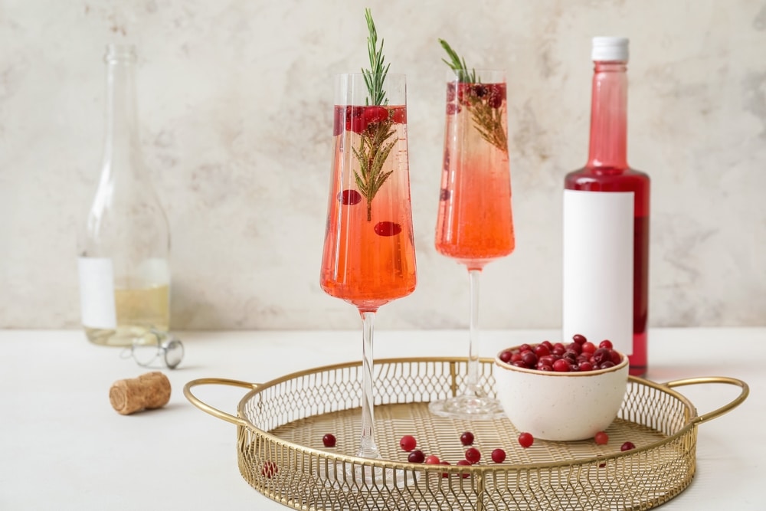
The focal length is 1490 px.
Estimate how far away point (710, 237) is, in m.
1.430
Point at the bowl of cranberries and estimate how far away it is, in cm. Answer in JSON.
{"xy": [561, 387], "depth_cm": 103.4}
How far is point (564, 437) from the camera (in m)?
1.047
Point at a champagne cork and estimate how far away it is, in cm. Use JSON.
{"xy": [140, 393], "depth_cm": 112.9}
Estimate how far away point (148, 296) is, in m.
1.384
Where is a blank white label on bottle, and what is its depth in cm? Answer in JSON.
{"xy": [599, 266], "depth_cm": 121.6}
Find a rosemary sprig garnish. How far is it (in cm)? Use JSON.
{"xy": [377, 128], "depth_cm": 95.2}
